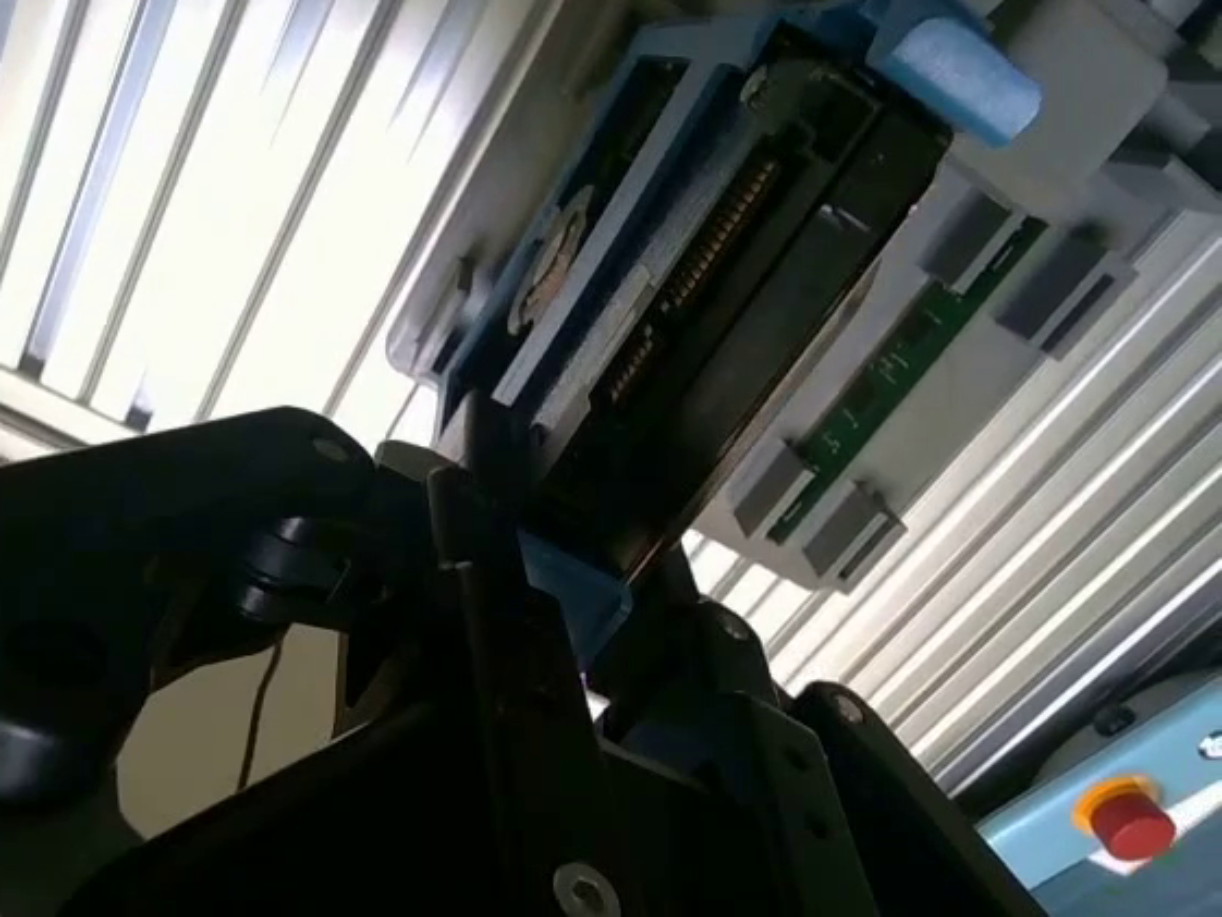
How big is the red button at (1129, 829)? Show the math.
True size ≈ 2.8 cm
Opposite edges: (1109, 850), (1155, 803)
Size in the image = √((1155 - 1109)² + (850 - 803)²) = 66 px
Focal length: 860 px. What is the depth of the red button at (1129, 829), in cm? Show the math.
Distance from the camera = focal length × true size / size in the image = 860 × 2.8 / 66 = 36.5 cm
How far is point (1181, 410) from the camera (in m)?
0.333
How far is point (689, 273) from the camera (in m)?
0.128
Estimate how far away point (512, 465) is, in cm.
14.3
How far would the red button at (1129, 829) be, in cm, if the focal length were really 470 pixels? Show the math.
Distance from the camera = focal length × true size / size in the image = 470 × 2.8 / 66 = 19.9 cm
